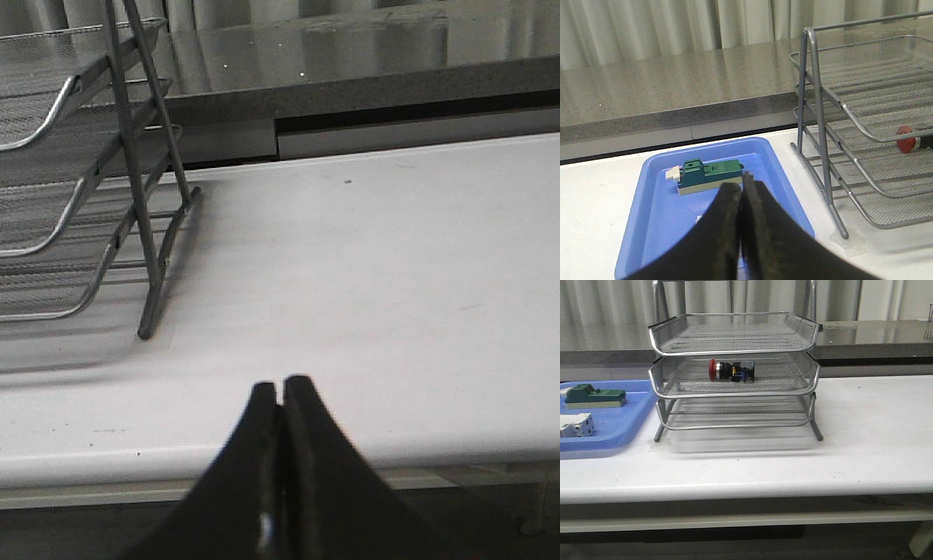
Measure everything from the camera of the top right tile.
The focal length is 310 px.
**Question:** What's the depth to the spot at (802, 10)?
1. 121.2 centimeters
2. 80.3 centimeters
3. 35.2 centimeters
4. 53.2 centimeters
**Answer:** 1

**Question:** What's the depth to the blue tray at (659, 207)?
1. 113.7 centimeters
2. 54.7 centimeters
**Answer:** 2

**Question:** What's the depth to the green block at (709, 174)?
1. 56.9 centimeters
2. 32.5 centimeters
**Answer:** 1

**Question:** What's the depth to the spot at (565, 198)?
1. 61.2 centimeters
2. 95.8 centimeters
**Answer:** 1

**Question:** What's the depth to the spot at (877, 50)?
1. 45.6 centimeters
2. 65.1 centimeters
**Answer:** 2

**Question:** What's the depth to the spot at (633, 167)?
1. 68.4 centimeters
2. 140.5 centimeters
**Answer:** 1

